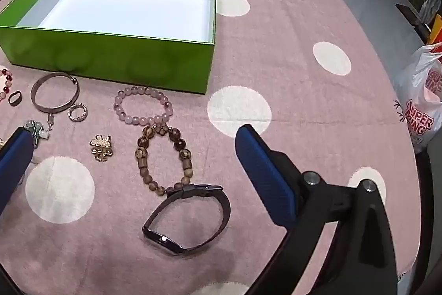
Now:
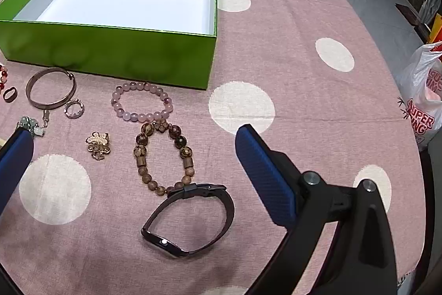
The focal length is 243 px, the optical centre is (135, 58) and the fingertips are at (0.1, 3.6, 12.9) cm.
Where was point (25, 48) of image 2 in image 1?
[29, 52]
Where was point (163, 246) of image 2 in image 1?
[163, 243]
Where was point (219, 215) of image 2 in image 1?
[216, 214]
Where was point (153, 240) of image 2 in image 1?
[153, 238]
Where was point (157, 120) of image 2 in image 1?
[158, 123]
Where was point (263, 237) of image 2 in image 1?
[259, 236]
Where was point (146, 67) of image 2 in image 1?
[146, 72]
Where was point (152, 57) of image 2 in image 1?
[152, 63]
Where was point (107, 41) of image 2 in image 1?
[108, 48]
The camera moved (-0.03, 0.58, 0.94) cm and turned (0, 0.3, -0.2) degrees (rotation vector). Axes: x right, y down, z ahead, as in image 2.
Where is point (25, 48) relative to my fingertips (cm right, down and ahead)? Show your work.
Same point in image 1: (29, 52)
Lens distortion: small
Corrected for the turn = (29, 52) rotated by (0, -0.3, 0.2) degrees = (28, 52)
Disparity in y = 52 - 48 = 4 px, too small to triangulate
Depth ≈ 28.0 cm
Right of the camera ≈ -13.7 cm
Down from the camera ≈ -1.3 cm
Offset = (right, down, depth) - fingertips = (-13.7, -1.3, 28.0) - (0.1, 3.6, 12.9) = (-13.8, -4.9, 15.1) cm
Would the fingertips close on that exact spot? no
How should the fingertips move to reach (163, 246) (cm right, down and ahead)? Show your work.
Same point in image 1: (163, 243)
Lens distortion: too large to triangulate
Depth ≈ 12.5 cm
Right of the camera ≈ 1.8 cm
Down from the camera ≈ 12.5 cm
Offset = (right, down, depth) - fingertips = (1.8, 12.5, 12.5) - (0.1, 3.6, 12.9) = (1.7, 8.9, -0.4) cm
Would the fingertips close on that exact spot? no
